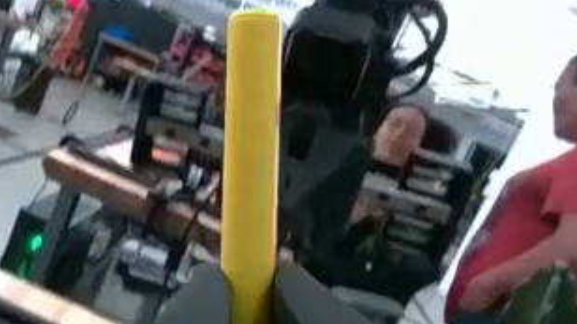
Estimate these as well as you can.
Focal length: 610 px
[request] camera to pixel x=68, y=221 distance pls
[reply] 1915 millimetres
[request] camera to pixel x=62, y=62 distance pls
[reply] 5383 millimetres
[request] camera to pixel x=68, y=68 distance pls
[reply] 5393 millimetres
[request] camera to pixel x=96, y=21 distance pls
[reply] 5369 millimetres
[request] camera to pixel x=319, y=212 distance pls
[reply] 337 millimetres
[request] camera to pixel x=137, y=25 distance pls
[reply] 5410 millimetres
